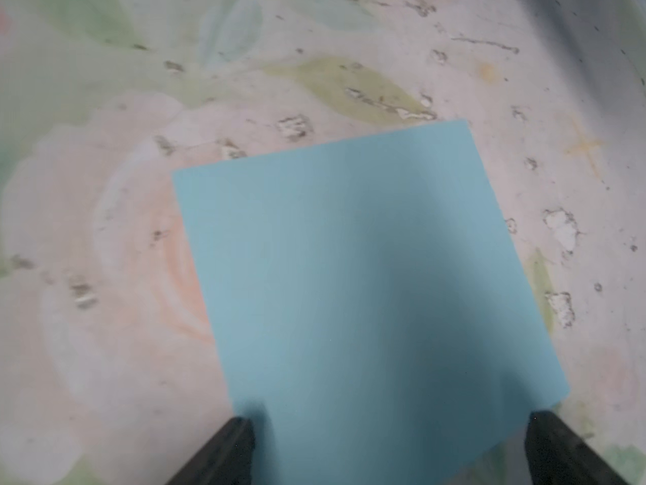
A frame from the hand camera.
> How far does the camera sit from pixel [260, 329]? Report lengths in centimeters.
about 11.3 cm
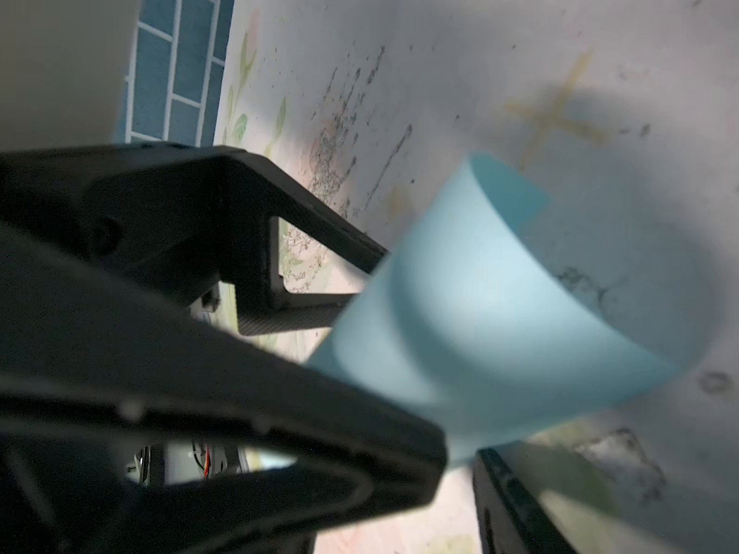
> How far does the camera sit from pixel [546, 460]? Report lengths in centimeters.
about 8.0 cm
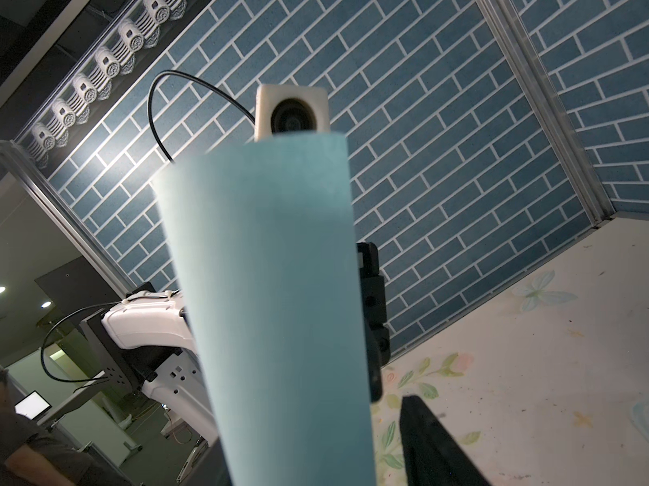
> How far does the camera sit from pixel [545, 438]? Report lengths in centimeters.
about 32.8 cm
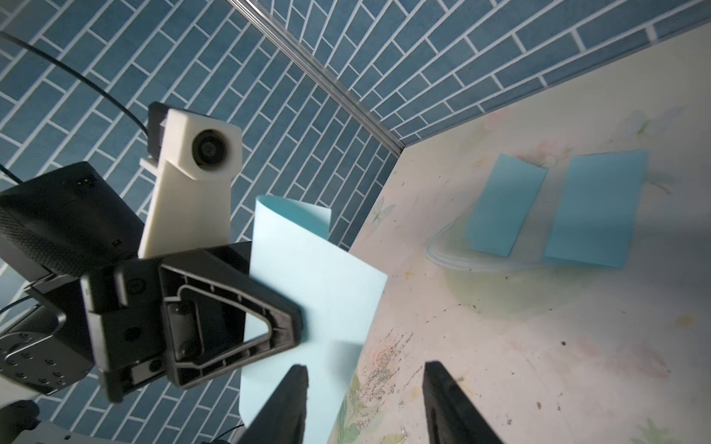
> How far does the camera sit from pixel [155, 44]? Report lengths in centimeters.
about 54.6 cm
